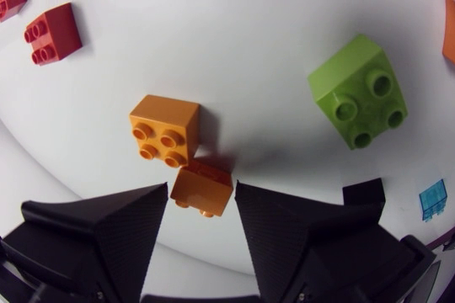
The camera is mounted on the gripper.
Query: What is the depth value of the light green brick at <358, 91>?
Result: The light green brick at <358, 91> sits about 4.4 cm away.
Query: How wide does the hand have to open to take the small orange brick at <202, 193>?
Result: I'd estimate 3.8 cm.
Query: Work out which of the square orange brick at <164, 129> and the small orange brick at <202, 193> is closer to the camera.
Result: It looks like the square orange brick is nearer.
